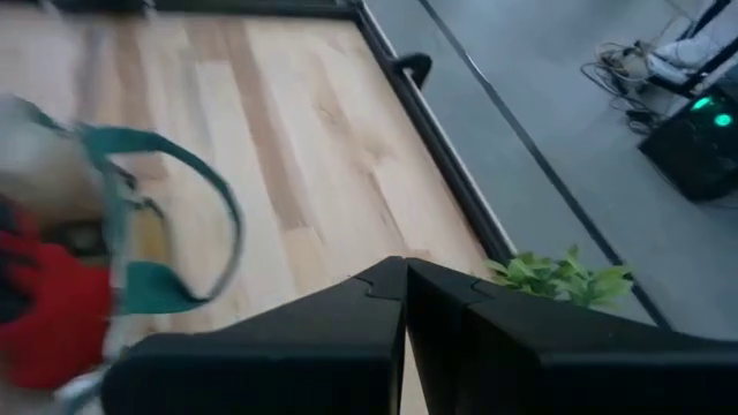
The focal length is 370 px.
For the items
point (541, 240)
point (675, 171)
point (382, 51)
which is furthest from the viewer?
point (675, 171)

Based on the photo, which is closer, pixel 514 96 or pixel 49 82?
pixel 49 82

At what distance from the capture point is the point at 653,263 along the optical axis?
6.086 ft

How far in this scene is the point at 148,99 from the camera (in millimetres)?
432

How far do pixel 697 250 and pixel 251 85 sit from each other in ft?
8.13

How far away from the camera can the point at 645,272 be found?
1800 millimetres

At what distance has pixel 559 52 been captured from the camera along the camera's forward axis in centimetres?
288.6

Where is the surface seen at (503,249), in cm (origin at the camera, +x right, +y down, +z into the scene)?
(15.7, 4.6, 43.6)

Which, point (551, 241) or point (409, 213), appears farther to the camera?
point (551, 241)

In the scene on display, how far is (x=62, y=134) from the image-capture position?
22.8cm

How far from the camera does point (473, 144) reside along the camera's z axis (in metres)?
1.98

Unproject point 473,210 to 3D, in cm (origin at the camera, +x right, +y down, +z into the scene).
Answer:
(12.8, 0.1, 45.9)

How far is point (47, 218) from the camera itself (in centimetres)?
30.4

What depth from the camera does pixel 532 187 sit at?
191.7 centimetres

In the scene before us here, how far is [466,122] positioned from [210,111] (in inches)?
71.35

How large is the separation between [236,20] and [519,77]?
2.37 meters

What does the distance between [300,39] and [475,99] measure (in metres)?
1.84

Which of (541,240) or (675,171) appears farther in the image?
(675,171)

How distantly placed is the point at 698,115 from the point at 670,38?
1.42m

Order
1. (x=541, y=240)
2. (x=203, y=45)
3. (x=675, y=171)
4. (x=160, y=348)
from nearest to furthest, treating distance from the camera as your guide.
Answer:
(x=160, y=348) → (x=203, y=45) → (x=541, y=240) → (x=675, y=171)

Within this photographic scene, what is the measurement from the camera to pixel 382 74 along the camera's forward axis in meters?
0.58

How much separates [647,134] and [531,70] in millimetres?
890

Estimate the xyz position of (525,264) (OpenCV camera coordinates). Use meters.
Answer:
(0.136, 0.048, 0.325)
